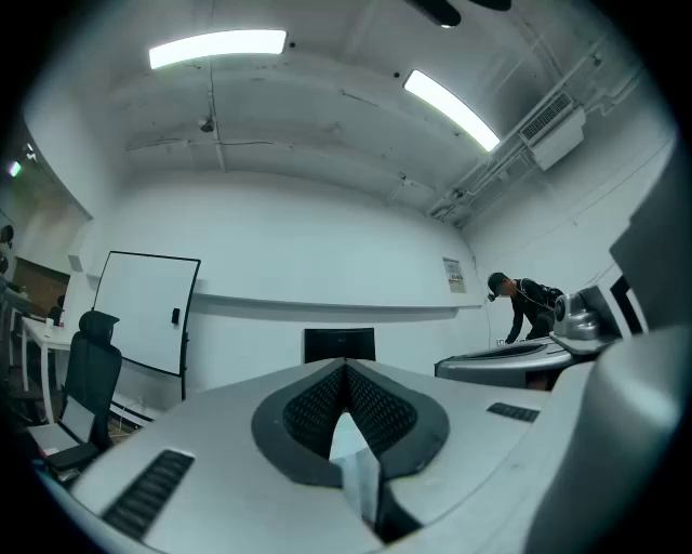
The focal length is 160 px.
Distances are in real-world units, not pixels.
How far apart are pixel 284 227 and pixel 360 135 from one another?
1375 mm

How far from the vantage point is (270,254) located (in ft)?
4.51

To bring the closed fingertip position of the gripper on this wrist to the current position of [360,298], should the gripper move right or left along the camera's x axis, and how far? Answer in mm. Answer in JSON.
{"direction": "right", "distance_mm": 131}

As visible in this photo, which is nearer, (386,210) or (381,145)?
(381,145)

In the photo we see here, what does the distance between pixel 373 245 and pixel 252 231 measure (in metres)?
1.27

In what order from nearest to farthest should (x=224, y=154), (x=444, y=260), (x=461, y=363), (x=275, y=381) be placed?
(x=275, y=381)
(x=461, y=363)
(x=224, y=154)
(x=444, y=260)

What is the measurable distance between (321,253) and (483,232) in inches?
114.87

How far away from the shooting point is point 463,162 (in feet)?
5.59

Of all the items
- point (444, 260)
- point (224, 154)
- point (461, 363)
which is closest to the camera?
point (461, 363)

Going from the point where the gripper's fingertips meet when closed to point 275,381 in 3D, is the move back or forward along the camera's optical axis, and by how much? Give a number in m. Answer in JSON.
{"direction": "back", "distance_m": 0.039}

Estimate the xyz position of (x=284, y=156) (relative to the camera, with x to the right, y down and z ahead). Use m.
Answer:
(-0.696, -1.386, 1.538)

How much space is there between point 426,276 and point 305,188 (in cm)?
185.2

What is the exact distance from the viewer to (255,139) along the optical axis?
126.4cm

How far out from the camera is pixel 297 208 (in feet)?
5.38

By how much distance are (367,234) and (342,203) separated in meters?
0.49

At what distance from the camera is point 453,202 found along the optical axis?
2.20 m

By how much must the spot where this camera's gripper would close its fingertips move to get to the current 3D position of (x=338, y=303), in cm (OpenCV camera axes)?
(-7.1, 17.8, 133.3)

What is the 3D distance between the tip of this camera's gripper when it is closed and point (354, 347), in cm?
81.8

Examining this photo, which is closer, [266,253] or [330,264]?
[266,253]

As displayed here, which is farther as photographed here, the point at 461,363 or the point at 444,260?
the point at 444,260

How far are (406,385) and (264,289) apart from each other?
1389 millimetres

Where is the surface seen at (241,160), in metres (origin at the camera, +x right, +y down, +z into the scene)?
(-1.228, -1.381, 1.476)

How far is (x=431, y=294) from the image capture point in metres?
1.89

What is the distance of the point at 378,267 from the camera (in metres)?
1.73

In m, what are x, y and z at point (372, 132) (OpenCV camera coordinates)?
(0.301, -1.657, 1.479)

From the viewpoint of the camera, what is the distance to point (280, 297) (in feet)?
4.23

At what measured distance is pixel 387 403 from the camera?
64mm
